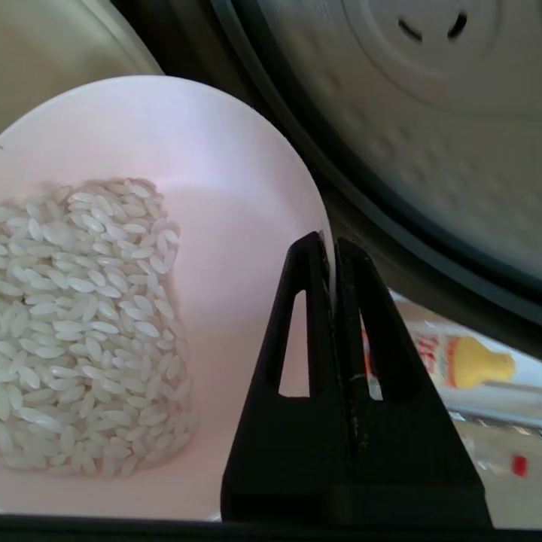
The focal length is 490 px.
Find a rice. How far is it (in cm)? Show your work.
Position in the image: (47, 326)
Opposite edges: (34, 197), (61, 475)
Span in the image = √((61 − 34)² + (475 − 197)²) = 279 px
True span ≈ 9.6 cm
Distance from the camera = focal length × true span ÷ span in the image = 490 × 9.6 ÷ 279 = 16.9 cm
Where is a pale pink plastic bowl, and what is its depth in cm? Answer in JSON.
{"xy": [157, 129], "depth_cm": 16.5}
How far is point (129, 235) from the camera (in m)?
0.18
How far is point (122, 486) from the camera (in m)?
0.16
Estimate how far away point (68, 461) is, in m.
0.16
